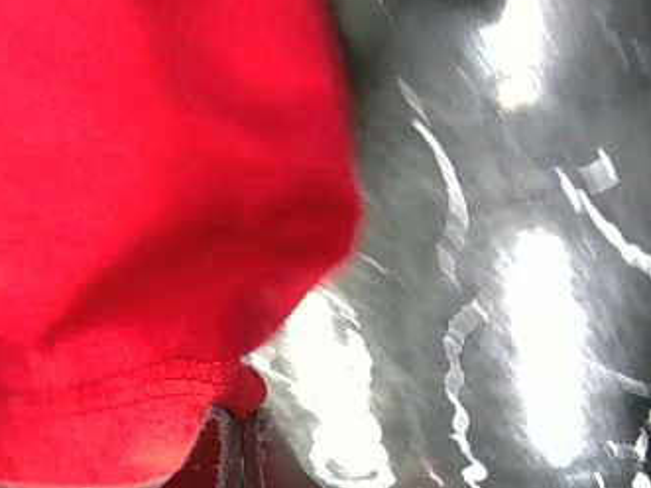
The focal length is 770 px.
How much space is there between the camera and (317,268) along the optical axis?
0.179m

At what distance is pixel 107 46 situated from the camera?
0.506 feet

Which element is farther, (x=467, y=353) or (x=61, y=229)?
(x=467, y=353)

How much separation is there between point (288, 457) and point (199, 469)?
14 millimetres

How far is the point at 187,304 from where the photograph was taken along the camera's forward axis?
181 millimetres

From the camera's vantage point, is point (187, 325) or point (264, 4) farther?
point (187, 325)

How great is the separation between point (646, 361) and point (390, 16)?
0.367ft

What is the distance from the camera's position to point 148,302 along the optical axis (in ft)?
0.610

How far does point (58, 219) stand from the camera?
0.598ft

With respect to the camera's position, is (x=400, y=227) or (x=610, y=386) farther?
(x=610, y=386)

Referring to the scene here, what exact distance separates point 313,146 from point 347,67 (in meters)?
0.017

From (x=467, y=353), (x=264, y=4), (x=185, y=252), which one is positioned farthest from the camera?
(x=467, y=353)

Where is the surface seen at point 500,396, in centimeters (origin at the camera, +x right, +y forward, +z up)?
(4.8, 21.6, -4.3)

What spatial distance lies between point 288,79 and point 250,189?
2.7 cm

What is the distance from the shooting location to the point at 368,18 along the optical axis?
0.499 feet

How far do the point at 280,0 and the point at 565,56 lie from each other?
0.055 meters

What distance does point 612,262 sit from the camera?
183 mm

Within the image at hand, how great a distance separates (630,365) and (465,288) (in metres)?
0.050

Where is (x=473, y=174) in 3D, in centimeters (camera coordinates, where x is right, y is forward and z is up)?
(3.1, 17.2, 1.5)

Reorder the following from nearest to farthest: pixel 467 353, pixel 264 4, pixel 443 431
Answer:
pixel 264 4
pixel 467 353
pixel 443 431

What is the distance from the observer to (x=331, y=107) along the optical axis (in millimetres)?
158

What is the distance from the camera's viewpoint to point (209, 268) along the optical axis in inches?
7.05

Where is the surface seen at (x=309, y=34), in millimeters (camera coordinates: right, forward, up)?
(-3, 150, 39)
